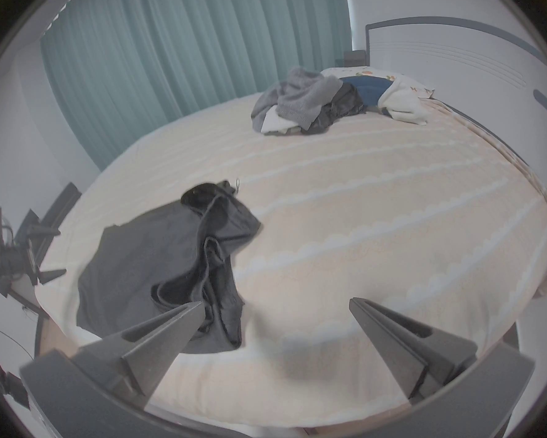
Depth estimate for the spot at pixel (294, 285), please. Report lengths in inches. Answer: Roughly 5.3 inches
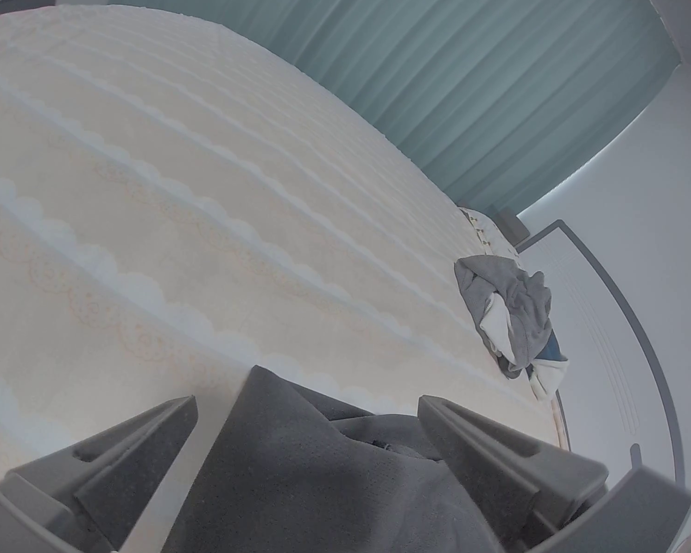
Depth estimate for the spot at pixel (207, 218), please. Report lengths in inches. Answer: Roughly 5.5 inches
